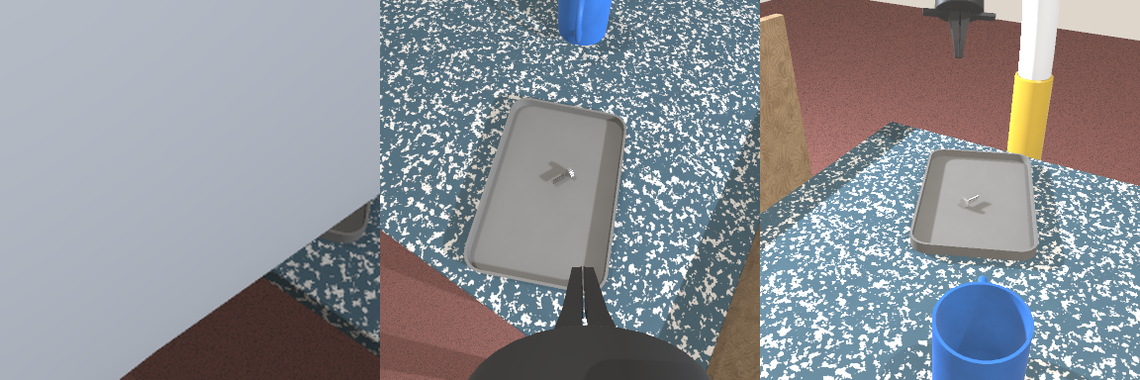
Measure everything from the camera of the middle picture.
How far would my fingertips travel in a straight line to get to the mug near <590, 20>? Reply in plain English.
The separation between the fingertips and the mug near <590, 20> measures 40.4 cm.
